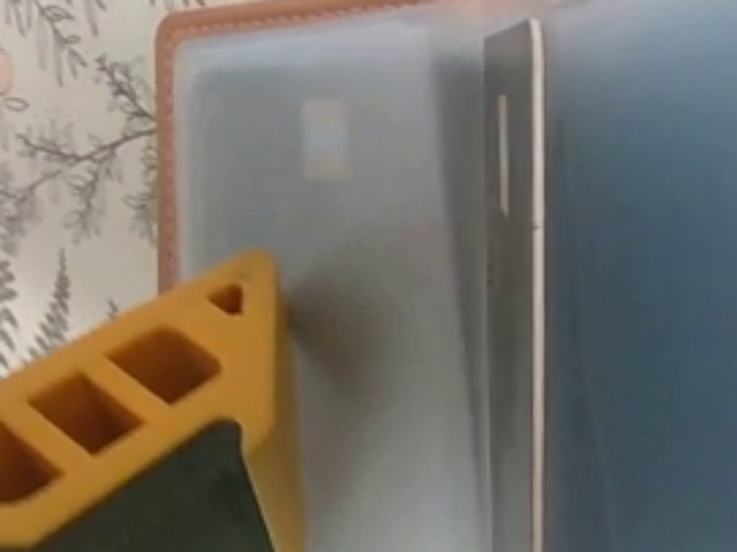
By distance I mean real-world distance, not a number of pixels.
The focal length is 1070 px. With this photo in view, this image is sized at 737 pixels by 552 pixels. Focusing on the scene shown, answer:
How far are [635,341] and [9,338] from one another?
0.157 m

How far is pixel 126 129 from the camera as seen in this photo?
0.198m

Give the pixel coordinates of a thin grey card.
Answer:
[518, 265]

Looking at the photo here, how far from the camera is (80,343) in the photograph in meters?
0.128

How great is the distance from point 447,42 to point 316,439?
0.194ft

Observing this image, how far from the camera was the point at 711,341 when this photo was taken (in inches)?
4.40

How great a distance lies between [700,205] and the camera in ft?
0.365

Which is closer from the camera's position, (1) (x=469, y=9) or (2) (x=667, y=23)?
(2) (x=667, y=23)

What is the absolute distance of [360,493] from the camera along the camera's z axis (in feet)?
0.496

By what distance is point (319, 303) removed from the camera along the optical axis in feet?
0.503

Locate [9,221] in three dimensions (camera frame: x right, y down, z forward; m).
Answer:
(-0.072, -0.011, 0.231)

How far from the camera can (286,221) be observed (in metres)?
0.158

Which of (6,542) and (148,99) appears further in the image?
(148,99)

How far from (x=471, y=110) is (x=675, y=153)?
30mm

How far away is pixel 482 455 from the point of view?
0.443ft

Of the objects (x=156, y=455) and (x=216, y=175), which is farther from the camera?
(x=216, y=175)

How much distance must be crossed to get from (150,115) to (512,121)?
0.091m

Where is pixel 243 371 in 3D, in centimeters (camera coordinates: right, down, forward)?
(-1.4, 1.1, 12.8)
